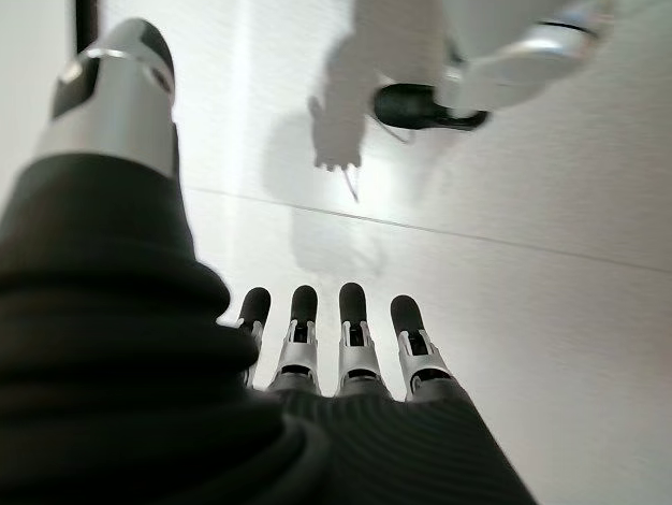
- the spot at <364, 168> observed depth: 22.2 in
- depth of the spot at <286, 49>: 20.4 in
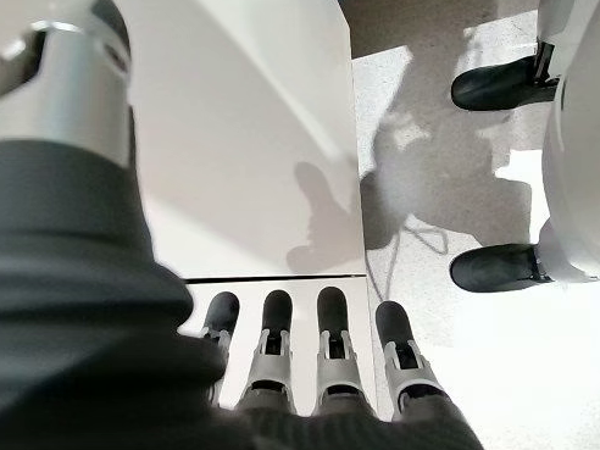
- the spot at <525, 205> observed depth: 22.5 in
- depth of the spot at <516, 92>: 22.0 in
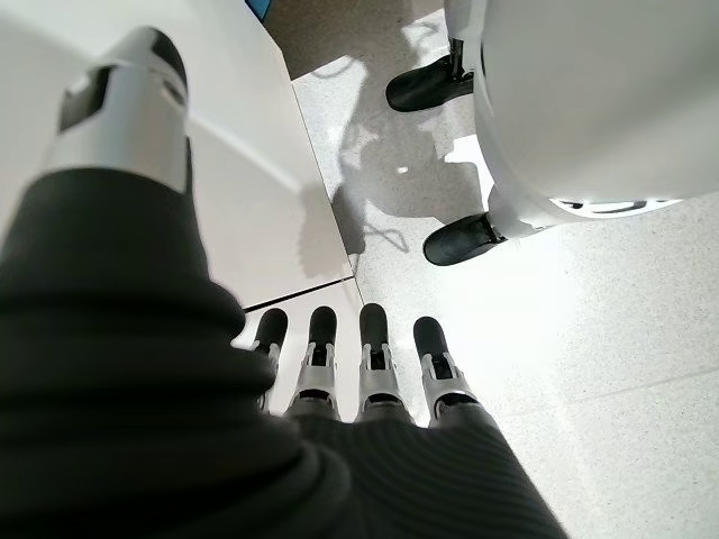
- the spot at <569, 284> observed depth: 21.8 in
- depth of the spot at <235, 143>: 12.7 in
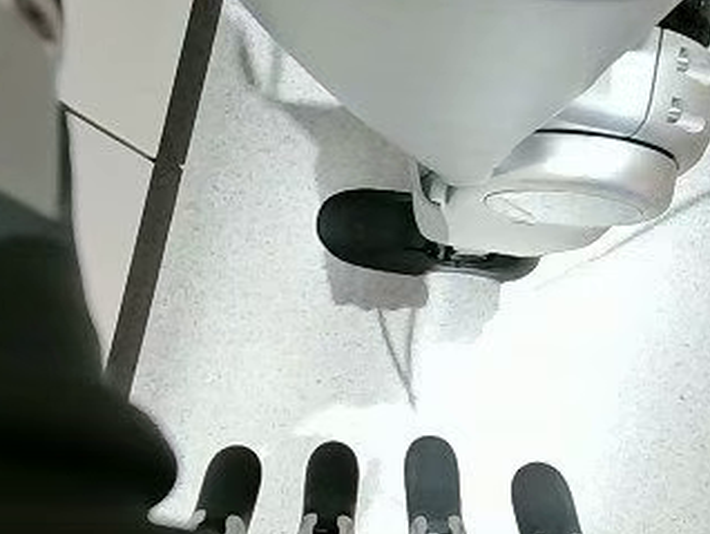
- the spot at <302, 103> observed depth: 24.7 in
- depth of the spot at <688, 501>: 21.8 in
